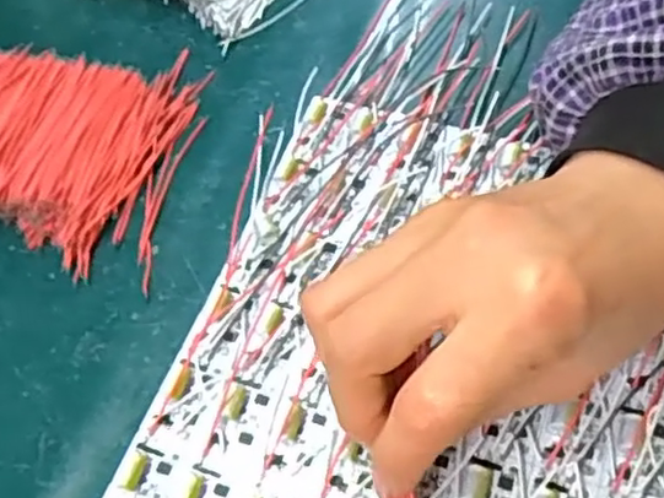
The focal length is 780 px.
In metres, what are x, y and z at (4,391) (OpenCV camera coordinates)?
(-0.124, 0.054, 0.294)

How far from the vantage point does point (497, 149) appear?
33.4 centimetres

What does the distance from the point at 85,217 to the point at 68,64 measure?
92 millimetres

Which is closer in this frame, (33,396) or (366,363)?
(366,363)

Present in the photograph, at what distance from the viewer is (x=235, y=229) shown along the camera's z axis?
0.328 meters

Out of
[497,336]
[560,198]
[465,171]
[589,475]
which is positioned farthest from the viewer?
[465,171]

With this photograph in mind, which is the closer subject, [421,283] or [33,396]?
[421,283]

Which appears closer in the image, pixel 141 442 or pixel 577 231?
pixel 577 231

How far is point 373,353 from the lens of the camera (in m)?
0.219

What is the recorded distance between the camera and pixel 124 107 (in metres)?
0.364

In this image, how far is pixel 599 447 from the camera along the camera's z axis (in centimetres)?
26.6

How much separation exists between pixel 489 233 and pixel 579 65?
4.14 inches

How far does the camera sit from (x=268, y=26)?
397 millimetres

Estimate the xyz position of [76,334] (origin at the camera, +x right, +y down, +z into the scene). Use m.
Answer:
(-0.100, 0.034, 0.307)

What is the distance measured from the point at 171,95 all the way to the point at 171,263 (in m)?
0.096

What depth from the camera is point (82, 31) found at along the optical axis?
1.325 ft

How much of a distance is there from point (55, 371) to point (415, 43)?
0.732ft

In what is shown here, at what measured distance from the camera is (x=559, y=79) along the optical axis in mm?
288

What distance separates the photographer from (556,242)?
0.679ft

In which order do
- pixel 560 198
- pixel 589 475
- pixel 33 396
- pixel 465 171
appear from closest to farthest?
1. pixel 560 198
2. pixel 589 475
3. pixel 33 396
4. pixel 465 171

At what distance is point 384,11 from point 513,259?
0.756ft

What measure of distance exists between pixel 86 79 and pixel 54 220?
8.0 centimetres

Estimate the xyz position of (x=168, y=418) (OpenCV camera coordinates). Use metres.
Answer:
(-0.059, 0.062, 0.283)
